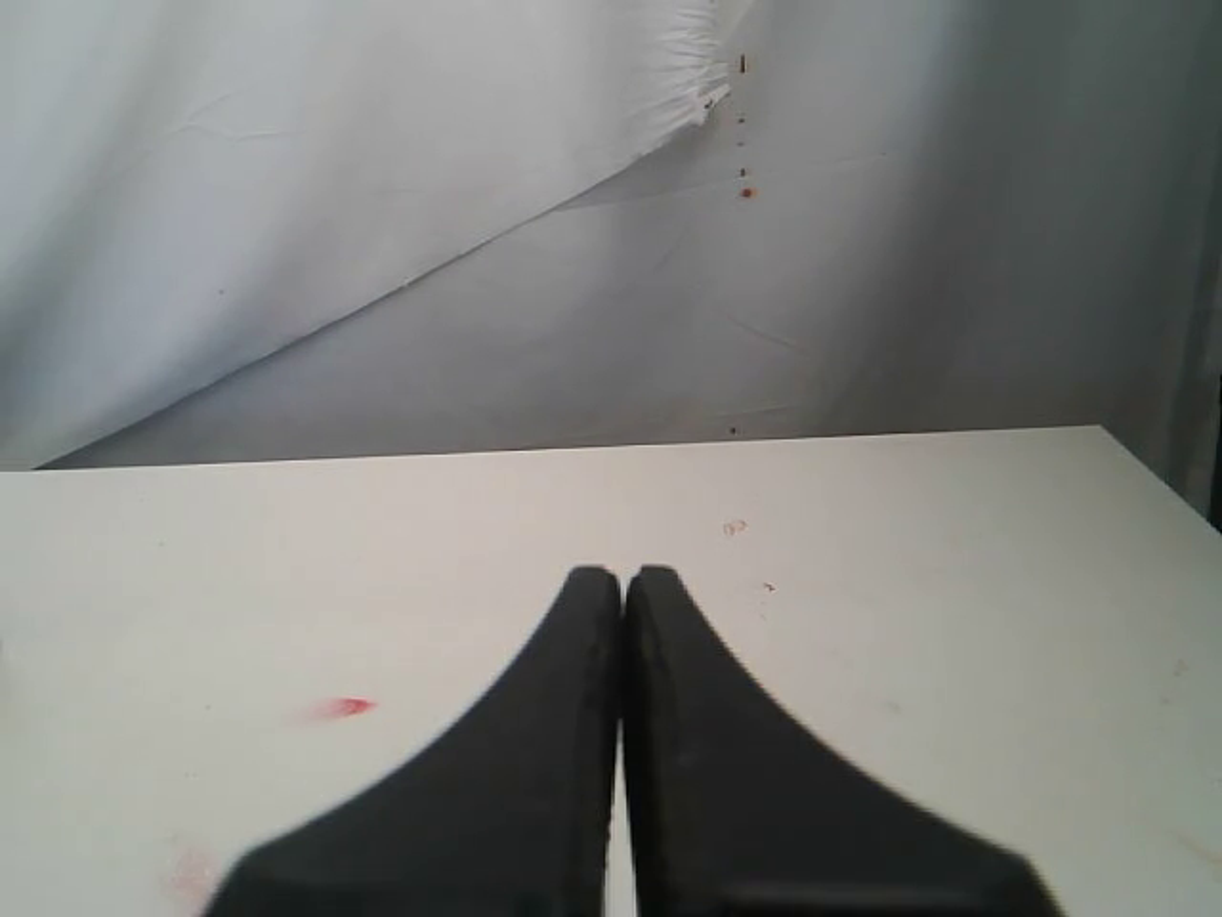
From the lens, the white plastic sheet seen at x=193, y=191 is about 85.8 cm away.
